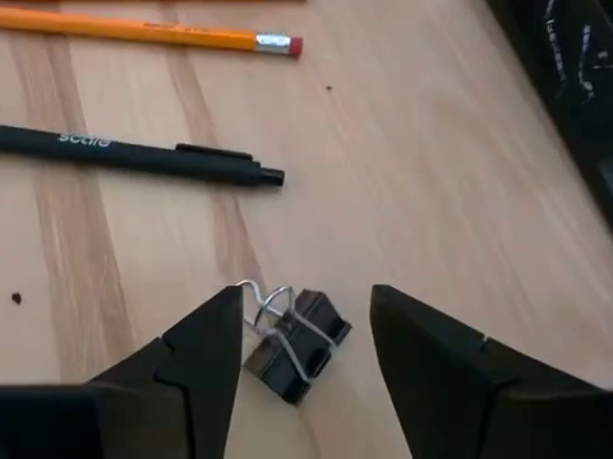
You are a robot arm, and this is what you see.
If the robot must leave behind whichever item appears nearer the bottom of the photo, which of the black pen at [79, 147] or the small black binder clip at [293, 343] does it take?
Options: the black pen | the small black binder clip
-> the black pen
Sweeping your eyes right to left across the picture, which one do you see second, the black pen at [79, 147] or the small black binder clip at [293, 343]?
Options: the small black binder clip | the black pen
-> the black pen
Suppose the small black binder clip at [293, 343] gets packed so it sits right over the black pen at [79, 147]. In the photo, does the small black binder clip at [293, 343] move left or right?
Options: right | left
-> left
